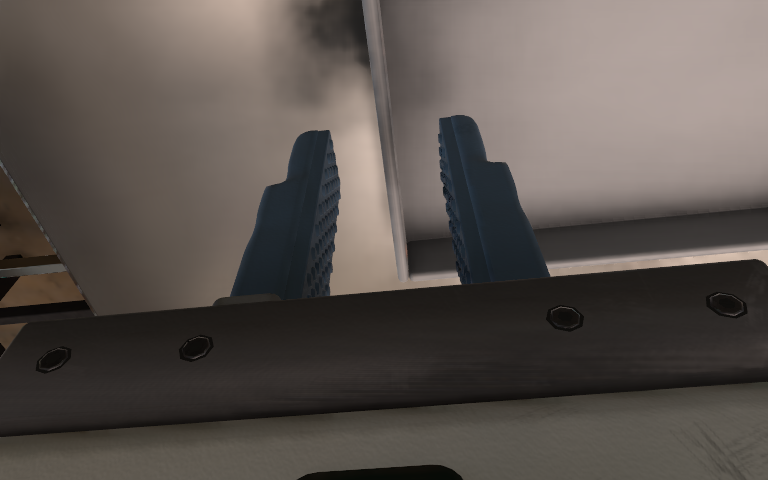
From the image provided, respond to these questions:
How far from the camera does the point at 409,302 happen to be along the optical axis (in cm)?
7.7

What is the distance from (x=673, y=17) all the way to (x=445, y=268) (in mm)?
107

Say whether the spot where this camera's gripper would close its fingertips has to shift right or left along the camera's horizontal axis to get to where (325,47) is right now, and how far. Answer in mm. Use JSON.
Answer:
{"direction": "left", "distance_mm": 20}

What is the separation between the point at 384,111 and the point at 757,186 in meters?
0.146

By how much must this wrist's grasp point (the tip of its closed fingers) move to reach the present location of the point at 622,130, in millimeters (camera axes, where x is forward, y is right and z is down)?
(22, 81, -11)

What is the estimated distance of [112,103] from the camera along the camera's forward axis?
0.181m

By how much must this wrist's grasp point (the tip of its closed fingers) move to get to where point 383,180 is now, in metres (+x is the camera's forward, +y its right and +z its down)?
(0.039, -0.001, 0.004)

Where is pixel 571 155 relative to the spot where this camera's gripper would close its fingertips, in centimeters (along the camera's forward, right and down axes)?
(2.8, 6.6, -0.4)

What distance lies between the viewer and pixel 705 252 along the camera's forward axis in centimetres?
18.9

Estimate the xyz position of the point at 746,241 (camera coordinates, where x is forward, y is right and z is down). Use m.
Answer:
(0.188, 0.128, 0.001)

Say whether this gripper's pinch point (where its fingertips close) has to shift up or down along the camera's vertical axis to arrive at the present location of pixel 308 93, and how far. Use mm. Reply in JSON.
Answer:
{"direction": "up", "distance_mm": 23}

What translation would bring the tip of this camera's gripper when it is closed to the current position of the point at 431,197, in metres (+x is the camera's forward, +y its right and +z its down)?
(0.039, 0.017, 0.010)

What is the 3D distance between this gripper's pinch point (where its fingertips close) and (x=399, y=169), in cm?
3.2

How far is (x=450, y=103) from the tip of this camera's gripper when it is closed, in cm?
3.3

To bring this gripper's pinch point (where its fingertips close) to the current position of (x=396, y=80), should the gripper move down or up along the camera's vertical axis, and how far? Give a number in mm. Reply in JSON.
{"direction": "up", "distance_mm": 25}

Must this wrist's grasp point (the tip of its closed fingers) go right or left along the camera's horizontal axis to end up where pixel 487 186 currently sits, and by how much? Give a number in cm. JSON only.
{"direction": "right", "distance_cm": 2.2}

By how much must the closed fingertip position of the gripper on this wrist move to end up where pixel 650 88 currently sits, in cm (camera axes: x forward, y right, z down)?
(1.3, 8.6, -2.3)

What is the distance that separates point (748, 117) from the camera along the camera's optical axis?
18.2 cm

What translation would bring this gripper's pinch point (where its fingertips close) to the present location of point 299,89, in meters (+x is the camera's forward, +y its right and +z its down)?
(0.017, -0.029, -0.024)

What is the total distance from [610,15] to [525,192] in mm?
65
